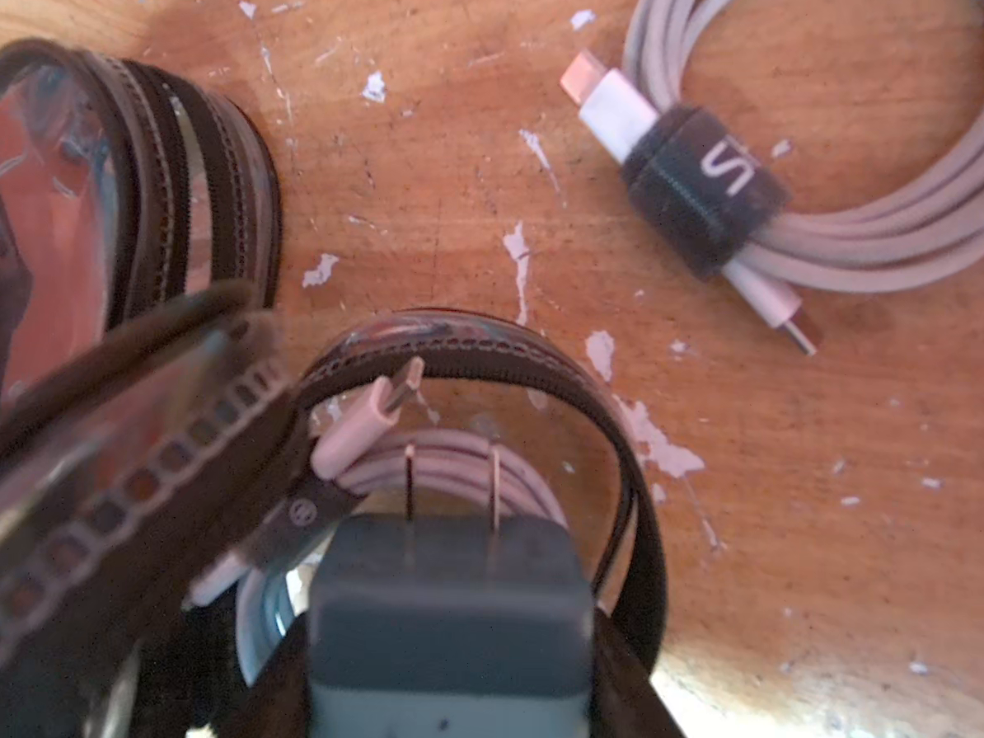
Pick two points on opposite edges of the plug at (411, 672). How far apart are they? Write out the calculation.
True span ≈ 3.7 cm
Edges: (308, 672), (593, 672)
Span in the image = 593 - 308 = 285 px
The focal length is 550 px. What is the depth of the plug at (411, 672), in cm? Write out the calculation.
Depth = focal length * true span / span in the image = 550 * 3.7 / 285 = 7.1 cm
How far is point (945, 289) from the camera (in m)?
0.098
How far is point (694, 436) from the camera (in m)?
0.112
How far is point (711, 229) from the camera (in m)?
0.094
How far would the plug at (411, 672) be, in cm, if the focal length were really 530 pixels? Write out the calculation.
Depth = focal length * true span / span in the image = 530 * 3.7 / 285 = 6.9 cm
